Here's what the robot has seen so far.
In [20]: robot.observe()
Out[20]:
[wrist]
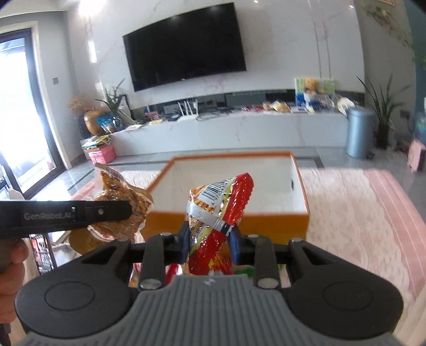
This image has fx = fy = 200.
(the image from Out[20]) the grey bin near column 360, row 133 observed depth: 4.0 feet.
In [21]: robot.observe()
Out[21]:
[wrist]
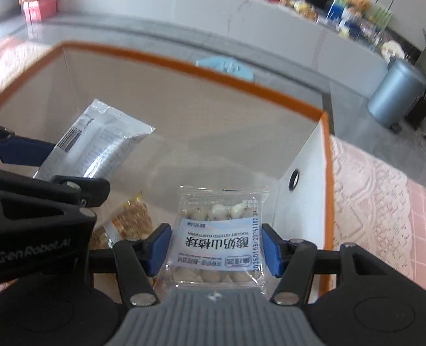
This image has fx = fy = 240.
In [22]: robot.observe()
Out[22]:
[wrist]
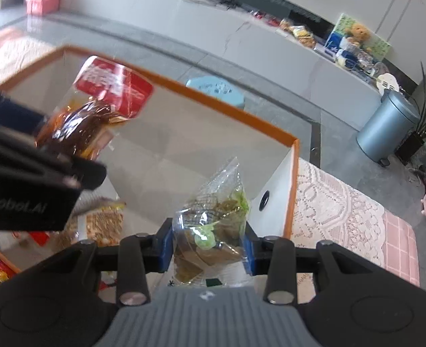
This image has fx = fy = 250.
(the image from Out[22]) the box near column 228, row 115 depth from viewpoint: 0.8 feet.
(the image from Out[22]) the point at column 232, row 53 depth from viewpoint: 4.6 feet.
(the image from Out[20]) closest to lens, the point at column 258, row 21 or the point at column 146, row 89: The point at column 258, row 21.
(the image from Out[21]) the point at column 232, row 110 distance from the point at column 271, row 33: 4.3 feet.
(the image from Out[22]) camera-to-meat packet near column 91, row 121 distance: 0.4 feet.
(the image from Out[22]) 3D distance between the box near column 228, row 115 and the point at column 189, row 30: 4.6 feet.
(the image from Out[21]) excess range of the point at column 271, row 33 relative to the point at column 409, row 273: 3.2 feet.
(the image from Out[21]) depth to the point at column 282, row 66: 4.2 feet.
